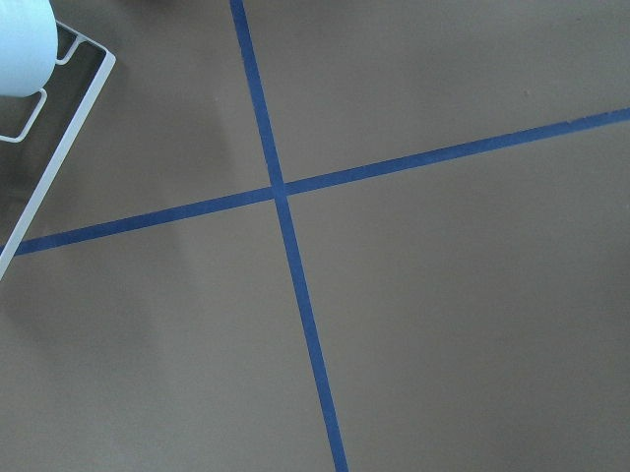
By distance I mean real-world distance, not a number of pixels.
Distance of the point at (x=520, y=309) relative to the point at (x=141, y=269)? -> approximately 30.1 cm
Give an estimate of the distance between the point at (x=202, y=202) and the point at (x=286, y=146). -> approximately 7.9 cm
Along the viewing direction, how far away is the point at (x=141, y=269)? -> approximately 35.7 cm
depth from camera for the point at (x=200, y=201) -> approximately 35.6 cm
What's the z-distance of the point at (x=286, y=146) from the camera? -> approximately 35.6 cm
Let me check the distance from the point at (x=200, y=201) to the point at (x=480, y=58). -> approximately 24.6 cm
Please report the distance between the lens and the point at (x=202, y=202). -> approximately 35.6 cm
Are the camera and the point at (x=480, y=58) separated by more than 80 cm? Return a boolean. -> false
